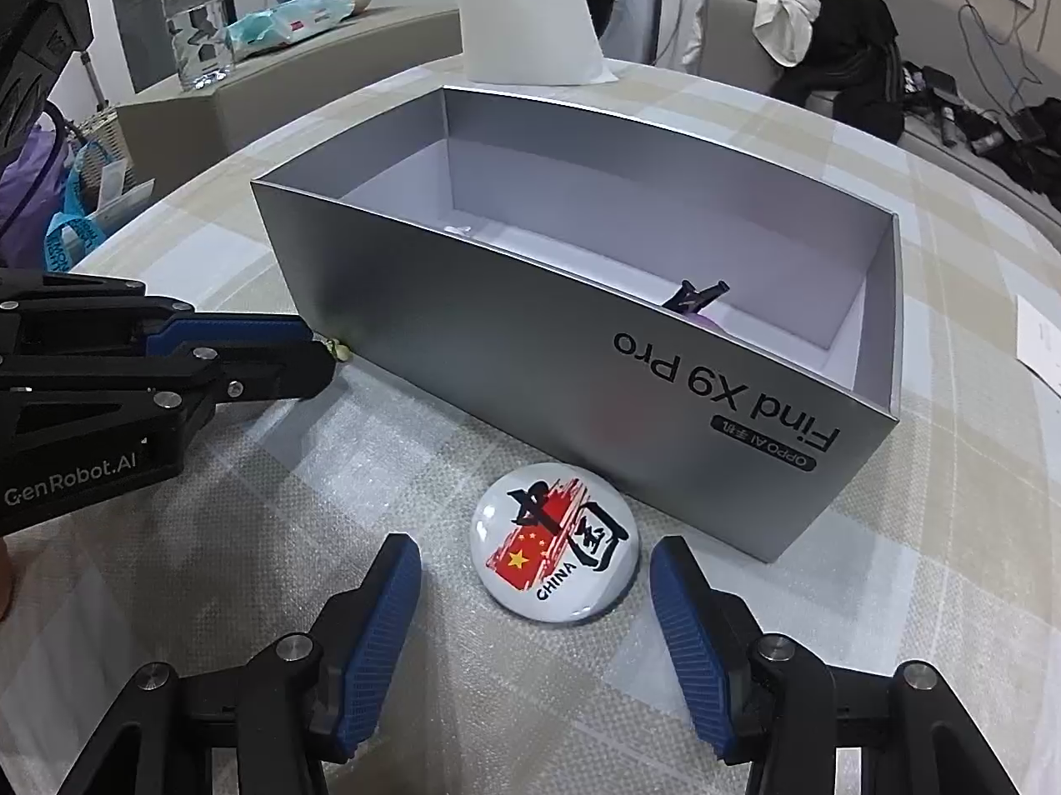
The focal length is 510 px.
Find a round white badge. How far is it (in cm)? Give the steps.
Location: (553, 532)
Edges: (471, 542), (638, 542)
Size in pixels = 638 - 471 = 167 px
Real size ≈ 4.1 cm
Depth = focal length * real size / size in pixels = 510 * 4.1 / 167 = 12.5 cm
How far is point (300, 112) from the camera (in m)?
0.389
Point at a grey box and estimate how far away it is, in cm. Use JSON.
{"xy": [521, 190], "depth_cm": 20.0}
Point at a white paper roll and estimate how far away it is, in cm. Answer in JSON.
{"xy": [525, 21], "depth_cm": 33.3}
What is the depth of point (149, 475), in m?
0.088
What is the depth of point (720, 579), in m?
0.123
